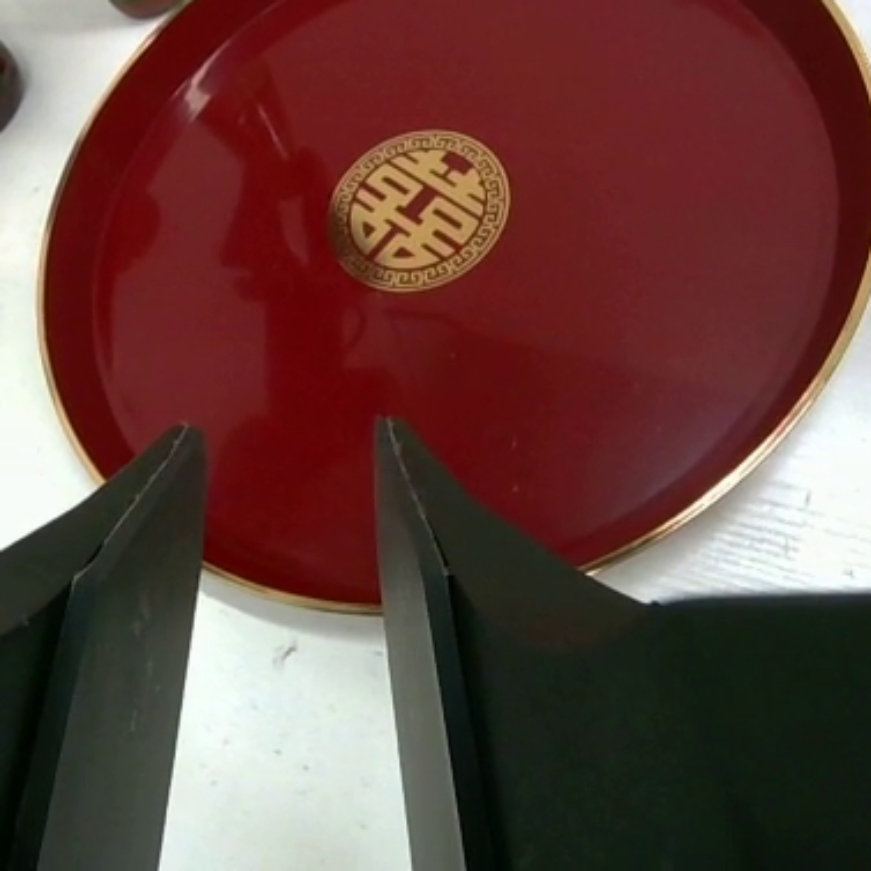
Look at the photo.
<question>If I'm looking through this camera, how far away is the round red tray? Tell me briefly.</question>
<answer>335 mm from the camera.</answer>
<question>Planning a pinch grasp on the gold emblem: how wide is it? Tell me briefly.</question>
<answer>68 mm</answer>
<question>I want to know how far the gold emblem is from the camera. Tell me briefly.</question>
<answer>Close to 340 mm.</answer>
